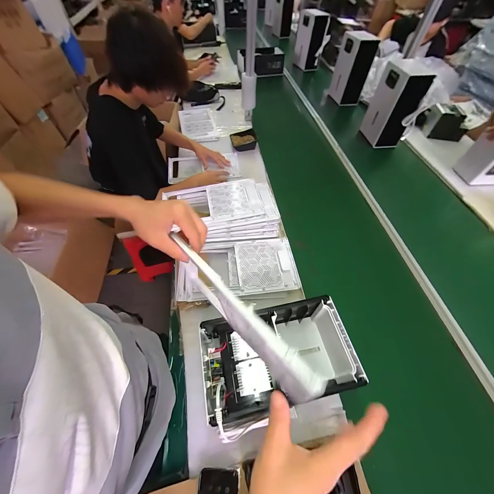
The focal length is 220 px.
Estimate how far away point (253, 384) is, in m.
0.494
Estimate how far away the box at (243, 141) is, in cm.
122.5
